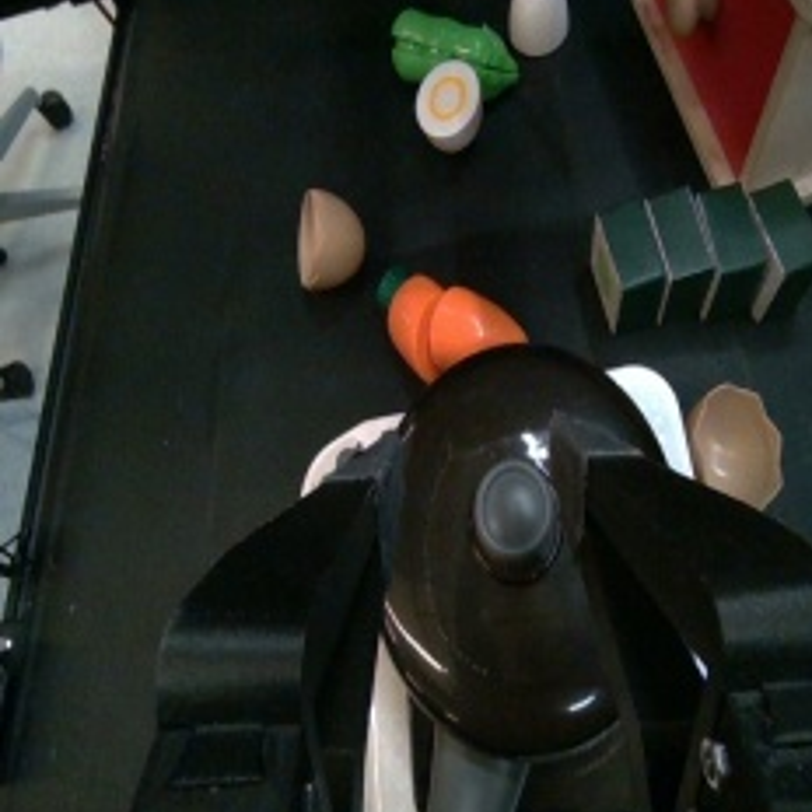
Input: Give me the range from the camera to the orange carrot.
[1] 15.8 inches
[2] 10.8 inches
Output: 2
Input: Give me the range from the camera to the whole white egg at (540, 8).
[1] 8.6 inches
[2] 13.5 inches
Output: 2
Input: Give me the range from the camera to the halved egg at (453, 106).
[1] 3.0 inches
[2] 6.2 inches
[3] 12.8 inches
Output: 3
Input: How much is the width of the halved egg at (453, 106)?
[1] 1.5 inches
[2] 0.8 inches
Output: 1
Input: Straight-line distance, the orange carrot at (449, 316) to the whole white egg at (540, 8)?
[1] 12.6 inches
[2] 7.0 inches
Output: 2
